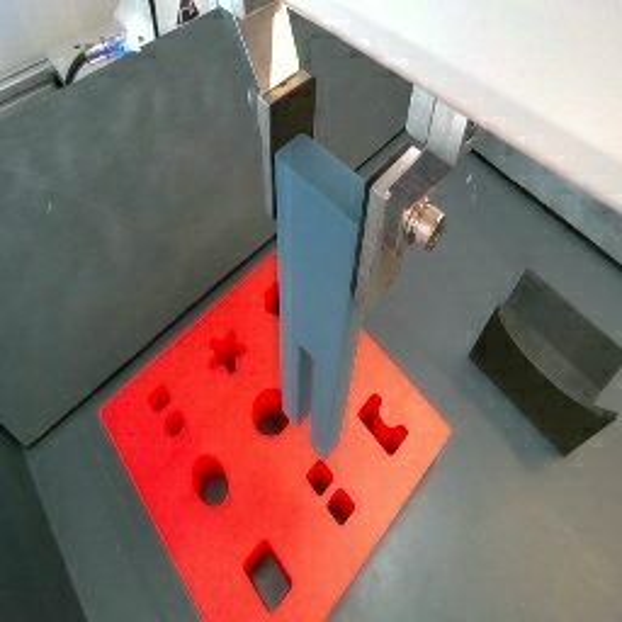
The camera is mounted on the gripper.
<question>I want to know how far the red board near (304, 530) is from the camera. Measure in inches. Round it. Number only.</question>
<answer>12</answer>
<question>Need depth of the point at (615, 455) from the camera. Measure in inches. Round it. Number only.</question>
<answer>15</answer>
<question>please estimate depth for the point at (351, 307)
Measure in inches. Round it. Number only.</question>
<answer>6</answer>
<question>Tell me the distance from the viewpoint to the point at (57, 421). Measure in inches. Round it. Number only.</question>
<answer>15</answer>
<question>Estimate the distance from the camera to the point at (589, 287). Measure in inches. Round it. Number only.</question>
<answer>19</answer>
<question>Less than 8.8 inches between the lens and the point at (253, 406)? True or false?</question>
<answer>false</answer>
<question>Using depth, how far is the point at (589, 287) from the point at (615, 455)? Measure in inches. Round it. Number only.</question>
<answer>7</answer>
